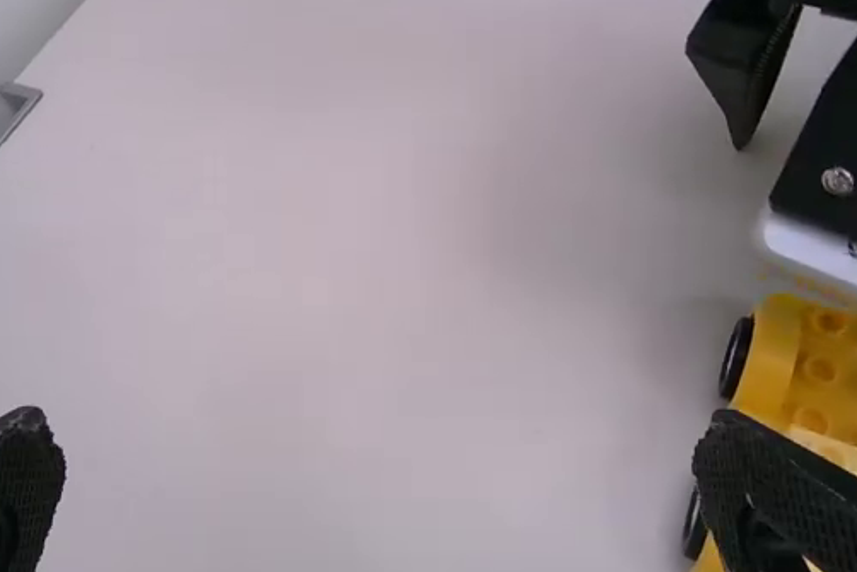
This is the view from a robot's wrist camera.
> Relative to the gripper, is the yellow car seen at <818, 388> on the left?
1) No
2) Yes
1
> what depth is the yellow car seen at <818, 388> at
1) 190 millimeters
2) 106 millimeters
1
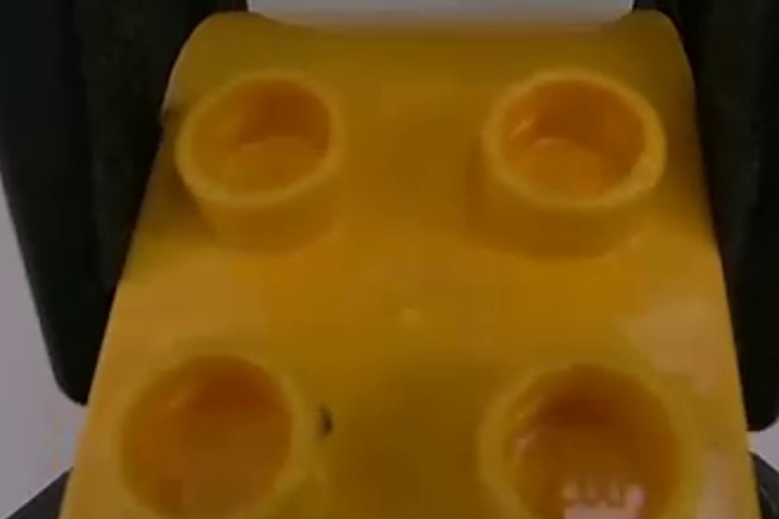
> what depth is the yellow block seen at <417, 311> at
1) 182 millimeters
2) 51 millimeters
3) 27 millimeters
4) 97 millimeters
2
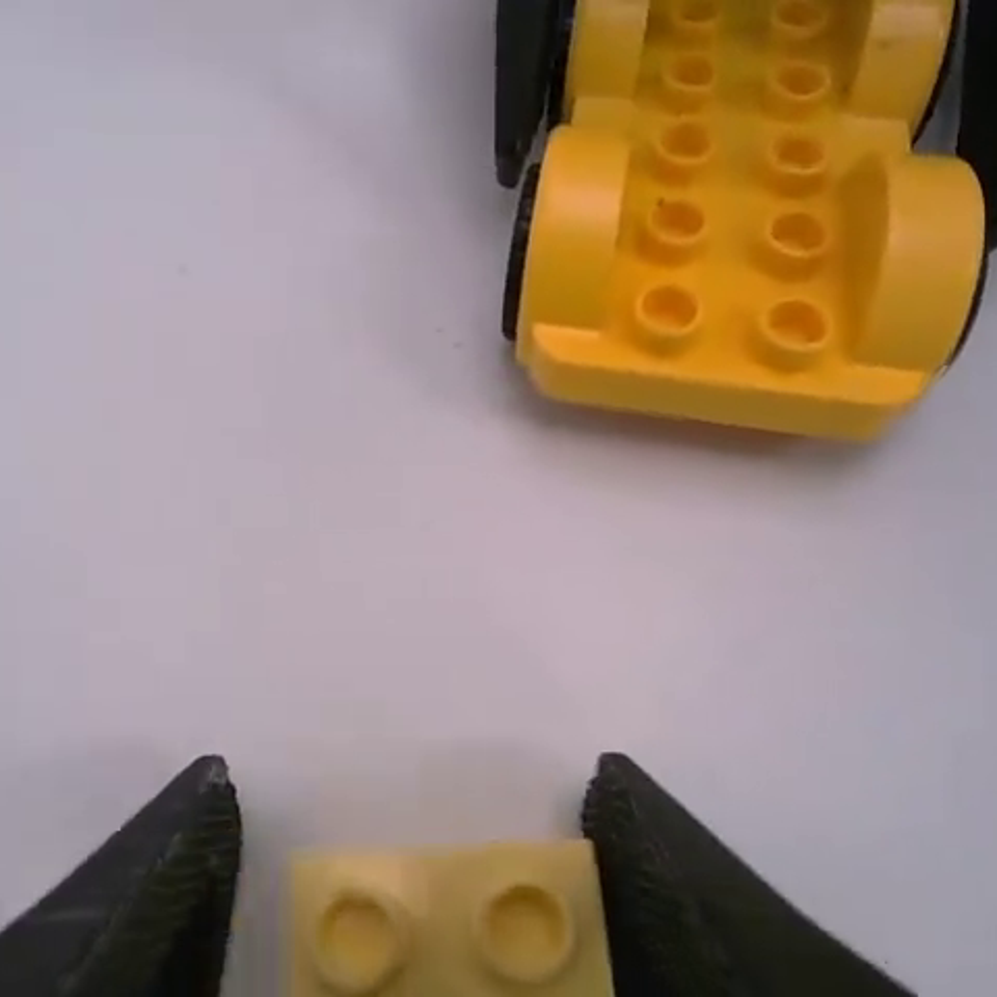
> what depth is the brick at
1) 80 millimeters
2) 174 millimeters
1
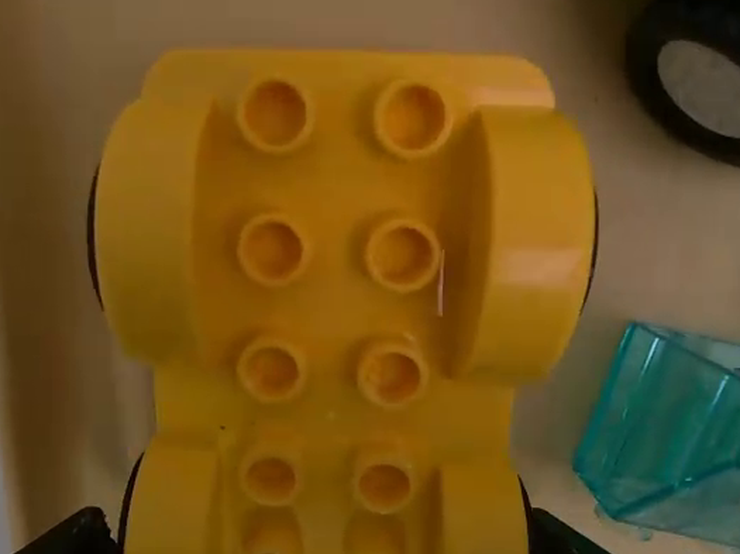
> what depth is the loose wheel seen at <647, 72> at
1) 78 millimeters
2) 136 millimeters
1
